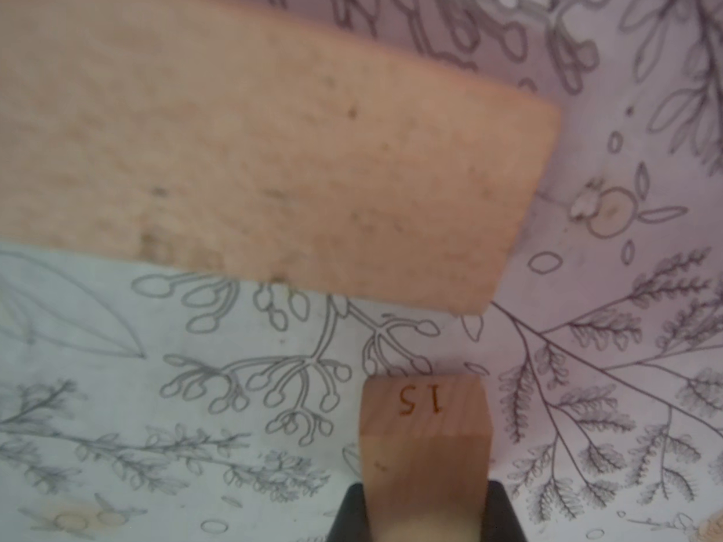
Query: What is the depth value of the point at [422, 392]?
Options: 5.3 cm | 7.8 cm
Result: 7.8 cm
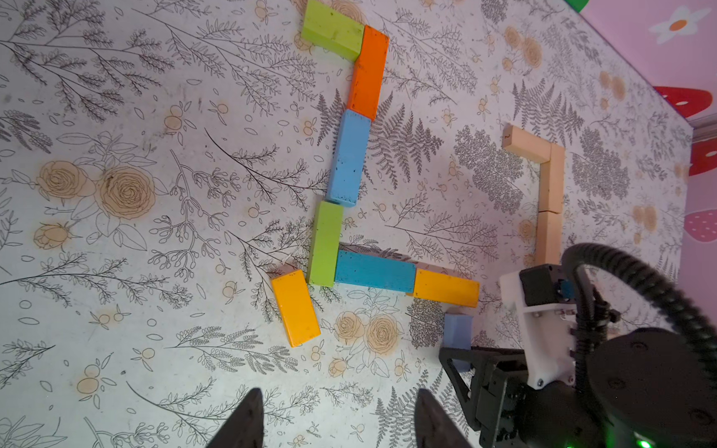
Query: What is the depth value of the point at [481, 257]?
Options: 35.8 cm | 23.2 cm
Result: 35.8 cm
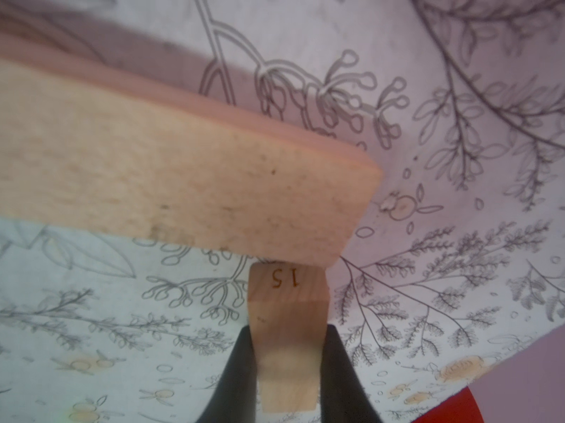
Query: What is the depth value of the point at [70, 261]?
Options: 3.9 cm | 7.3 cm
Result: 7.3 cm
